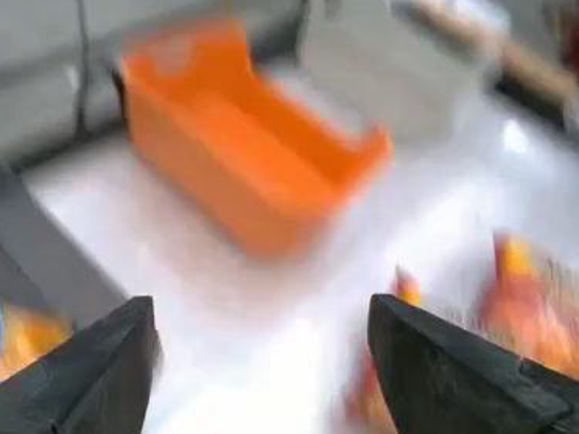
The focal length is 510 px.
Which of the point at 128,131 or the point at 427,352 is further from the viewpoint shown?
the point at 128,131

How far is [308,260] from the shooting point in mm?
410

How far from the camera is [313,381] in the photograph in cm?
34.3

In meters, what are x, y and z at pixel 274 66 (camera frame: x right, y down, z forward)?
(-0.019, -0.170, 0.577)

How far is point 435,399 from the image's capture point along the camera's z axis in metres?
0.082

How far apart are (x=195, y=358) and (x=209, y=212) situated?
0.409 ft

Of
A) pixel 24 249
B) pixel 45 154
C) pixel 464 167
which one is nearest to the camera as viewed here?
pixel 24 249

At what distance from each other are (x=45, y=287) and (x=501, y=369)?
31.3 centimetres

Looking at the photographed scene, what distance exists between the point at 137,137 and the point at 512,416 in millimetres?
389

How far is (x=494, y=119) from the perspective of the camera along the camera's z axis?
0.637 meters

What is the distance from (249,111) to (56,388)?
453 millimetres

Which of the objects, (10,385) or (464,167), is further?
(464,167)

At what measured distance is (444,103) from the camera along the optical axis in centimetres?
53.6

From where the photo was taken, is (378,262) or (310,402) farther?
(378,262)

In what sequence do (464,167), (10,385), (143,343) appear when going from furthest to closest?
(464,167) > (143,343) > (10,385)

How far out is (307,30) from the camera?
0.583 metres

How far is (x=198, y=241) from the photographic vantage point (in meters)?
0.388

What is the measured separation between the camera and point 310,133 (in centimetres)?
46.8

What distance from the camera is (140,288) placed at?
0.344 m

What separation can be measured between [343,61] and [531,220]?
10.00 inches

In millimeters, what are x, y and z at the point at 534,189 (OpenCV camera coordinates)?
(256, -29, 569)

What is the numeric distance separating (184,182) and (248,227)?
68 millimetres

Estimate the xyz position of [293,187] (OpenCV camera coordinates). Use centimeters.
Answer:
(0.2, -2.6, 45.5)
